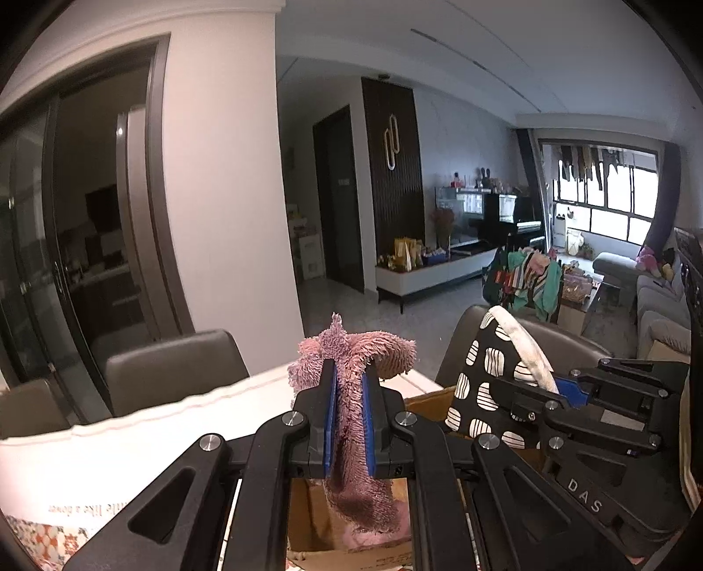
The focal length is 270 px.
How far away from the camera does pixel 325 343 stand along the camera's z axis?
0.131 m

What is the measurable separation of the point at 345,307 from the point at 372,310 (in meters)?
0.302

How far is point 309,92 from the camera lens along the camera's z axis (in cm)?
223.3

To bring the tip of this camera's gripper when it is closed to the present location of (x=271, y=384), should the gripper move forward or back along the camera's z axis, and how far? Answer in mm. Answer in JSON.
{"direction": "forward", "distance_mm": 399}

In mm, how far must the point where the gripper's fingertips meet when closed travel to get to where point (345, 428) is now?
34

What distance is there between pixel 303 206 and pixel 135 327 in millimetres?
2754

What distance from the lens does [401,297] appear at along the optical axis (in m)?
2.429

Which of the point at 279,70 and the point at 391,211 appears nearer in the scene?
the point at 279,70

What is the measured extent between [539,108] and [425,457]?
469.7 centimetres

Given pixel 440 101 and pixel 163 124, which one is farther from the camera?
pixel 440 101

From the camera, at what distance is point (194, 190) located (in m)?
1.023

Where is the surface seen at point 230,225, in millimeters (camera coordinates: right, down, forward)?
(-557, -347, 1166)

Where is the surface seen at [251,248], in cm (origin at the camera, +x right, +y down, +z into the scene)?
(-47.4, -24.8, 125.0)

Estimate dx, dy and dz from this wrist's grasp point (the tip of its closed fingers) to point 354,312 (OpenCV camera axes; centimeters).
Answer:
(5.7, 9.8, 245.3)

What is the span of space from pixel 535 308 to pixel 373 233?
67.77 inches

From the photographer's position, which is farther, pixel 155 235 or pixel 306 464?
pixel 155 235

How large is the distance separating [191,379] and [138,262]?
110.0 cm

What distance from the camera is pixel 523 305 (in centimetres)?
116.7

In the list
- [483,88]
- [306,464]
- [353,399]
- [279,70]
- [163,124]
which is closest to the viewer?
[306,464]

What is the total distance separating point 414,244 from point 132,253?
2211 millimetres

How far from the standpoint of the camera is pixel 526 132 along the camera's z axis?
10.223ft

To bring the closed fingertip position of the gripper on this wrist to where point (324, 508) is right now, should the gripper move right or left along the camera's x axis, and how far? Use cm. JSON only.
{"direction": "left", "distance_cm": 3.1}

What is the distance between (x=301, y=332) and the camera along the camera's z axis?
152.8 cm

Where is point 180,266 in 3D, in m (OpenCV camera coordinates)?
(-0.790, -0.152, 1.091)

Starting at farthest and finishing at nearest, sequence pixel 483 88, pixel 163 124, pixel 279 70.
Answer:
1. pixel 483 88
2. pixel 279 70
3. pixel 163 124

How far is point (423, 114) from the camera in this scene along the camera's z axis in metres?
2.385

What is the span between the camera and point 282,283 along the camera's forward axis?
1.387 metres
